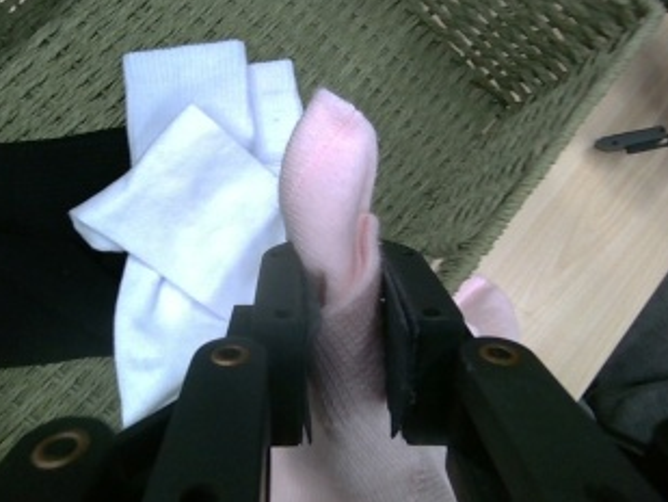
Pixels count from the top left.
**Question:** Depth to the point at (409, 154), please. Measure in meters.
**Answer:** 0.312

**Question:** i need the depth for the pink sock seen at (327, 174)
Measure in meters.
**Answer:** 0.092

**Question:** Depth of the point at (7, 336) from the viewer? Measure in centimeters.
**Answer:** 22.7

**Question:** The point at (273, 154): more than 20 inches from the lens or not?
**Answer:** no

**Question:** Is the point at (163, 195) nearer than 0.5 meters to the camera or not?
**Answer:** yes

